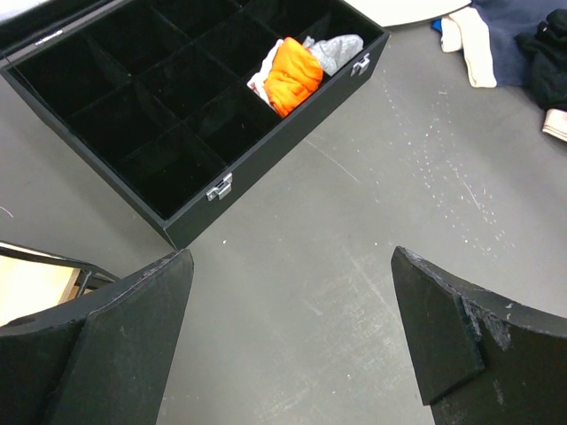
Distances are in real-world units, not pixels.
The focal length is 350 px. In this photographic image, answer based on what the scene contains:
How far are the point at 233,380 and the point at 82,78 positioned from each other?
357 mm

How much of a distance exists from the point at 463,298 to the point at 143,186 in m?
0.36

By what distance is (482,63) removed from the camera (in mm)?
501

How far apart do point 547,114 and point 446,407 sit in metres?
0.54

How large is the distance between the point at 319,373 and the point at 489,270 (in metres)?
0.23

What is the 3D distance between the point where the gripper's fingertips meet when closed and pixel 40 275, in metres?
0.14

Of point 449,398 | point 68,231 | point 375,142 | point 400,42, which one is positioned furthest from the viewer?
point 400,42

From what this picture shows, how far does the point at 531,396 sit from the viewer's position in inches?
2.50

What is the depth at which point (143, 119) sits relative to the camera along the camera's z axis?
392mm

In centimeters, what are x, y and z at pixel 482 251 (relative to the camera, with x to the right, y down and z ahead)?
(22.9, 4.5, 40.4)

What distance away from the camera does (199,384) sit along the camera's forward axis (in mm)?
322

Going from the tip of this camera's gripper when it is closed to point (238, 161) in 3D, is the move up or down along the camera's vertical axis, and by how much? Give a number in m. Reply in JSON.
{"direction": "up", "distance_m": 0.068}

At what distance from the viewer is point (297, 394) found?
327mm

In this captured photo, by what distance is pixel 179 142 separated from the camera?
376 mm

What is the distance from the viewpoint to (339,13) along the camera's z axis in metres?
0.44

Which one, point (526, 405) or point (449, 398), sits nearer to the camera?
point (526, 405)

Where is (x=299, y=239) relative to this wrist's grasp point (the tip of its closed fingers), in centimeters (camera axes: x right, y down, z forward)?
(1.2, 1.0, 23.6)

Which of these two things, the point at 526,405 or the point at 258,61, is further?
the point at 258,61

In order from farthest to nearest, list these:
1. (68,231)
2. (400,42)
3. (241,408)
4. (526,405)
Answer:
(400,42) > (68,231) > (241,408) > (526,405)

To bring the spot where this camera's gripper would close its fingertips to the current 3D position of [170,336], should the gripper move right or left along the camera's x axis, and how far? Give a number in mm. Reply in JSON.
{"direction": "left", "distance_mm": 43}

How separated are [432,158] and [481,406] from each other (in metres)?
0.41

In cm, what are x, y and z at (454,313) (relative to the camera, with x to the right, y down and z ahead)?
(4.4, 2.7, 9.1)

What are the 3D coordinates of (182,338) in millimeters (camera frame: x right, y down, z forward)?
(-103, 122, 335)

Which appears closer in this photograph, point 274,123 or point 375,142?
point 274,123

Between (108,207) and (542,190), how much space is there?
1.745 feet

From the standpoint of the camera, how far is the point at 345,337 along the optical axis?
0.35 metres

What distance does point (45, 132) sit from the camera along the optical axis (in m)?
0.40
